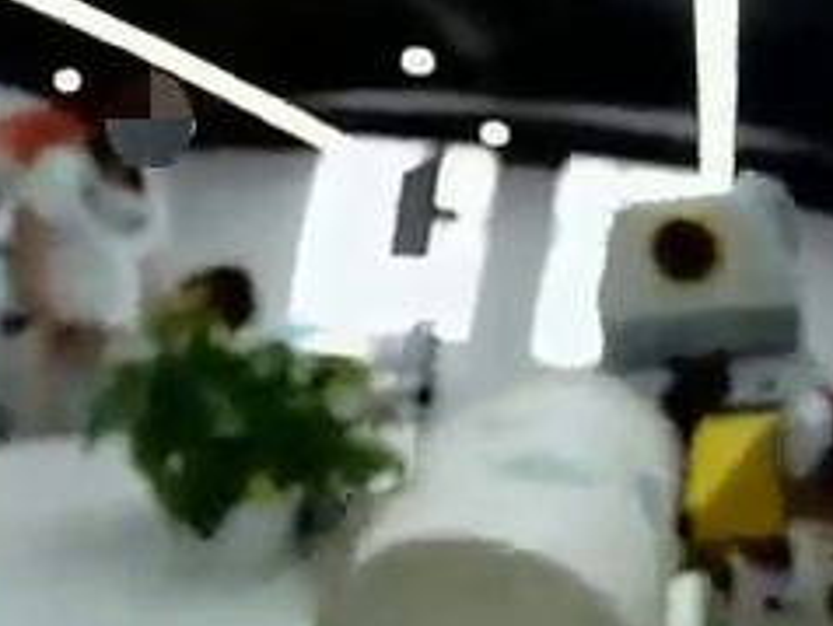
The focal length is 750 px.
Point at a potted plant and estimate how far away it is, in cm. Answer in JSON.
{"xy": [243, 431], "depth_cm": 78.3}
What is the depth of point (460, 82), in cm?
490.6
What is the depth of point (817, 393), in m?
0.22
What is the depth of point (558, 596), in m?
0.10
